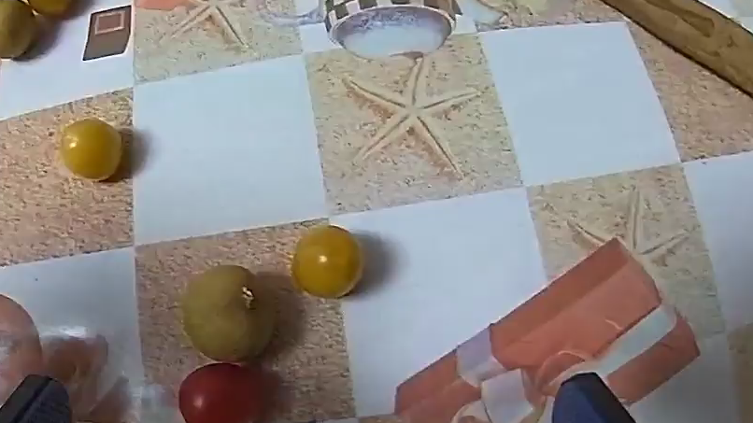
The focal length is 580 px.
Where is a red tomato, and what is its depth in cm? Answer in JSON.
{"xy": [223, 399], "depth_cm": 15.3}
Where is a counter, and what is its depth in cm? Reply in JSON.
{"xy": [511, 103], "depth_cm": 19.1}
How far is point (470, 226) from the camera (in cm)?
17.9
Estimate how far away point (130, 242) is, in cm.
18.8
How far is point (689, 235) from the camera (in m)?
0.169
